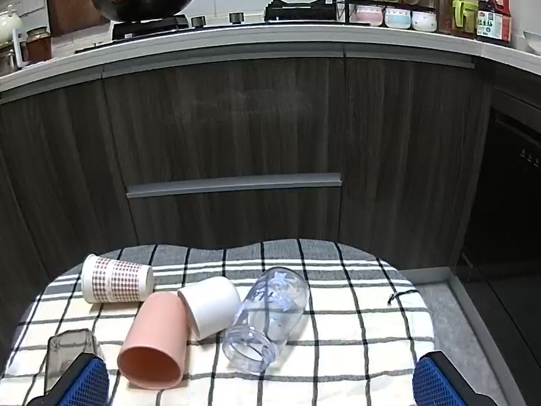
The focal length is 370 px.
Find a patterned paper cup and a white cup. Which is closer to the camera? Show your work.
Patterned paper cup: pixel (108, 281), depth ≈ 49.0 cm
White cup: pixel (212, 302), depth ≈ 43.9 cm
Depths: 43.9 < 49.0
Closer to the camera: white cup
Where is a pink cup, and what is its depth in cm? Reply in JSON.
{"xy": [155, 346], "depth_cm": 36.8}
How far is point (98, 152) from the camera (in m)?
0.93
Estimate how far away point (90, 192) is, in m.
0.99
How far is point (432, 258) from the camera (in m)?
1.14
